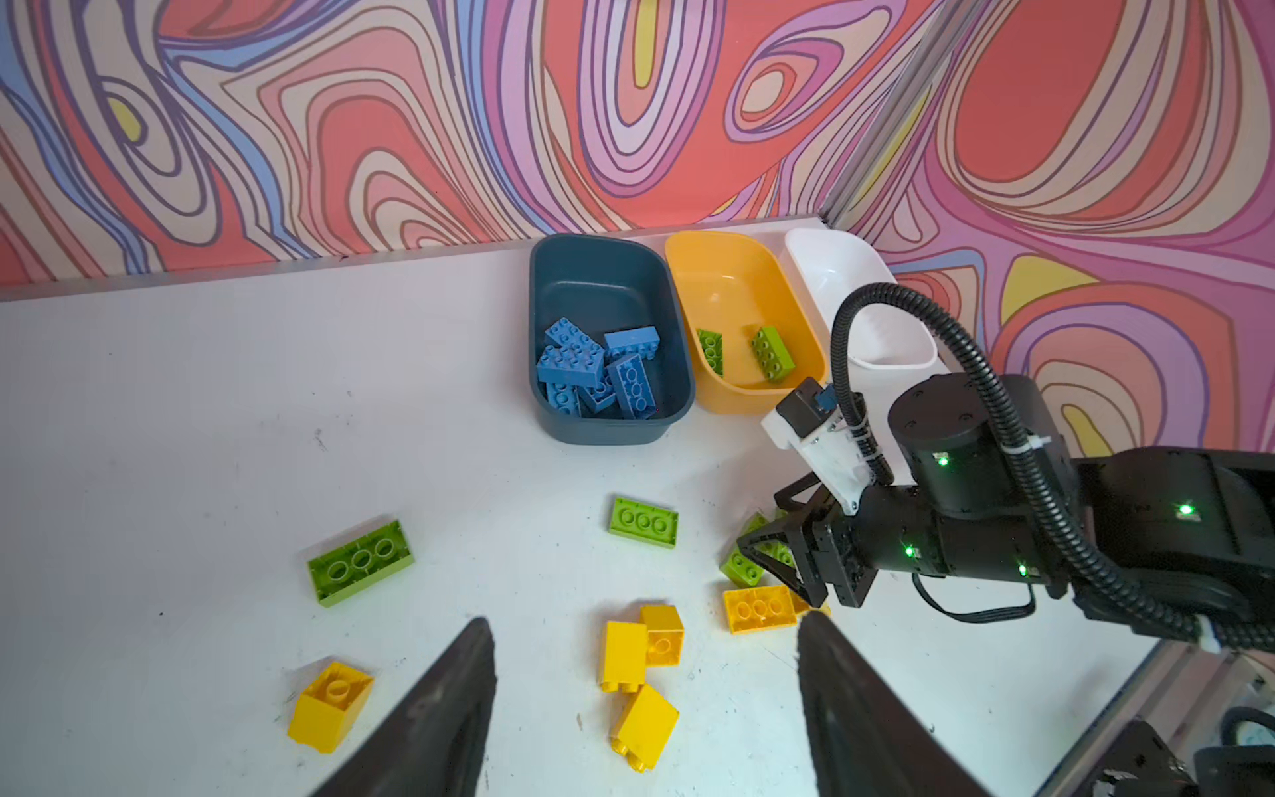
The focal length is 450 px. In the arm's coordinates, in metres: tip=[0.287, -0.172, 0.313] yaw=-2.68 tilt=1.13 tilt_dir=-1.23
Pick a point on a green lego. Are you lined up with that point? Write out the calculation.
Green lego: at (374, 557)
Where the gripper would land, going straight down: (534, 726)
Gap right in the picture ~ -0.140 m
Gap up in the picture ~ 0.101 m
Picture right, in the arm's axes = (cos(yaw), sin(yaw)) = (cos(-2.68), sin(-2.68)) = (-0.895, -0.445)
Picture up, in the arm's axes = (-sin(yaw), cos(yaw)) = (0.445, -0.895)
Move = gap right * picture right + gap up * picture up = -0.140 * (-0.895, -0.445) + 0.101 * (0.445, -0.895) = (0.170, -0.028) m
Target = tip + move = (0.287, -0.172) + (0.170, -0.028) = (0.457, -0.200) m
Distance to move = sqrt(0.170**2 + (-0.028)**2) = 0.172 m
Lined up (within 0.02 m)? 0.172 >= 0.02, so no
